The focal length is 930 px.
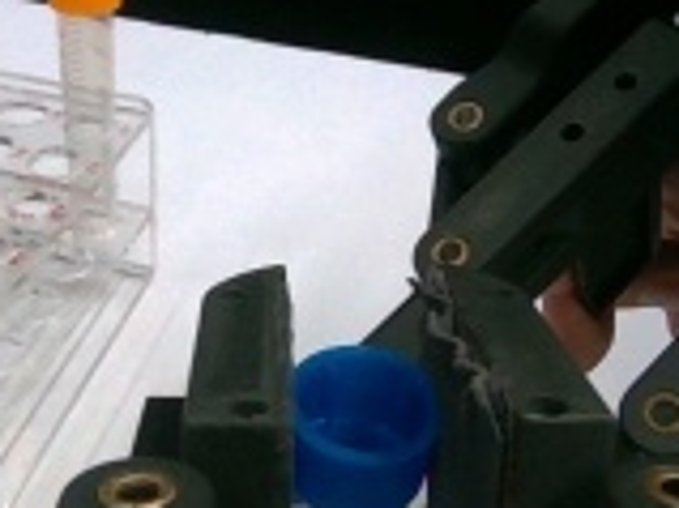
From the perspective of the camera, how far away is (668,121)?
0.140 m

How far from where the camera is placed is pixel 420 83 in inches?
19.62

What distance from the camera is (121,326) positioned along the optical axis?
325 mm

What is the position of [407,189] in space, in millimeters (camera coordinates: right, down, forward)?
(29, -28, 414)

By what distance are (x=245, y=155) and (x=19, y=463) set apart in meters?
0.194

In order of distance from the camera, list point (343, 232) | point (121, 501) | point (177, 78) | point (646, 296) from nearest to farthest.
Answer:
point (121, 501) → point (646, 296) → point (343, 232) → point (177, 78)

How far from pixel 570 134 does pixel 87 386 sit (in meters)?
0.209

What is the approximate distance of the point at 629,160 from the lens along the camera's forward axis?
139 millimetres

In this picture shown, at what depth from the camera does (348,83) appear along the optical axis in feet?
1.611

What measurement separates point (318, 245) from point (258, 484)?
0.987 ft

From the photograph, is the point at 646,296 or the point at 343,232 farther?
the point at 343,232

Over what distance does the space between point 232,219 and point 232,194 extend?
18 millimetres

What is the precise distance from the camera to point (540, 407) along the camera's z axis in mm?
77

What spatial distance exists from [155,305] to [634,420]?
24.8 cm

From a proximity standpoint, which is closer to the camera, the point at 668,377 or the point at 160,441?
the point at 160,441

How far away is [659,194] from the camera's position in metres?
0.152

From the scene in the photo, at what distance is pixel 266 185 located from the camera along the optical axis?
15.98 inches

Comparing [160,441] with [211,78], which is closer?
[160,441]

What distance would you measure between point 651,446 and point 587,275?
4.5cm

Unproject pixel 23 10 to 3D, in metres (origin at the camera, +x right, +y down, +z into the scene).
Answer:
(-0.180, -0.138, 0.524)

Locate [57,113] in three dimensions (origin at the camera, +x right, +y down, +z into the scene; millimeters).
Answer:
(-92, -46, 300)

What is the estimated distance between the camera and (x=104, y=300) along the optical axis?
334 millimetres

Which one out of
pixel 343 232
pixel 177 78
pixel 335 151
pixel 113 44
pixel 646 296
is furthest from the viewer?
pixel 177 78
